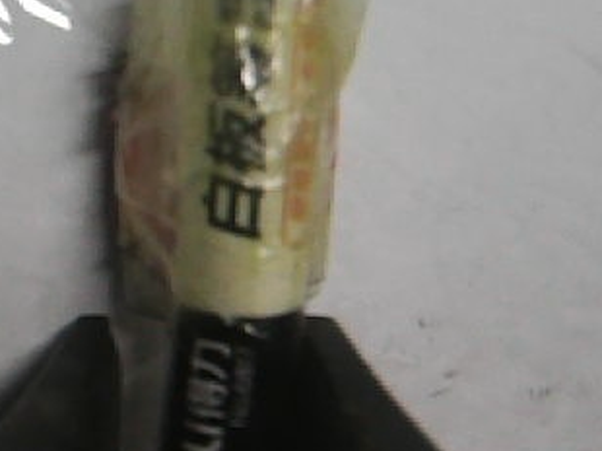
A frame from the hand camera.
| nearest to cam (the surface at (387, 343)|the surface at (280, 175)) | the surface at (280, 175) |
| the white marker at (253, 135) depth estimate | 99 mm |
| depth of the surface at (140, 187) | 107 mm |
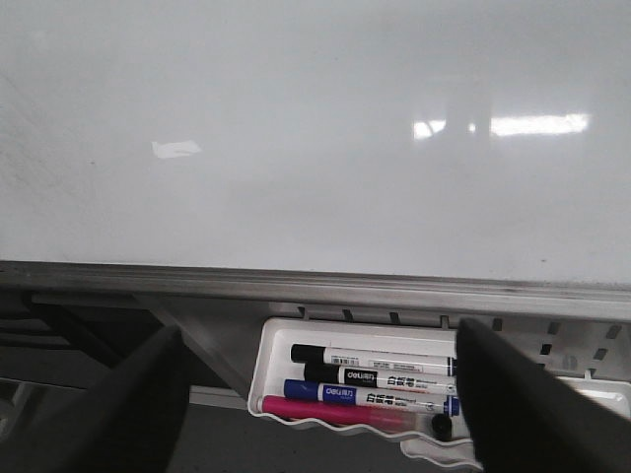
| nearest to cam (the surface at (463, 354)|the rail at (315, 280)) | the surface at (463, 354) |
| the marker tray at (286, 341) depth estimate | 448 mm |
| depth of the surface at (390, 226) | 270 mm |
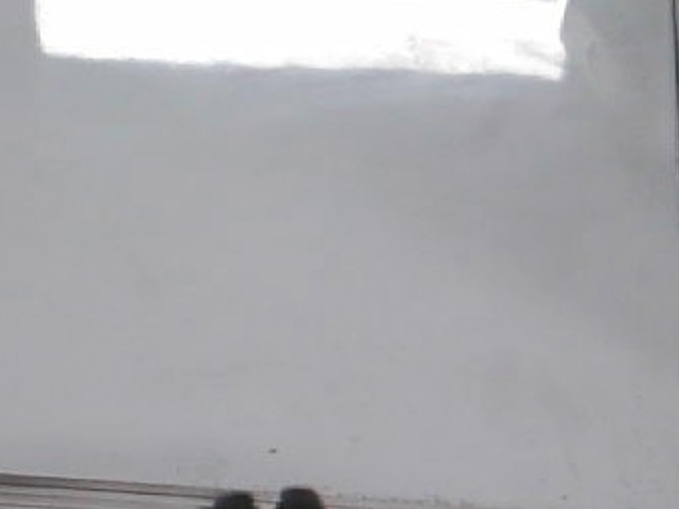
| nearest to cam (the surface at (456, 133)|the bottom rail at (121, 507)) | the bottom rail at (121, 507) |
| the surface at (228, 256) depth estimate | 285 mm |
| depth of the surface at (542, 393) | 285 mm |
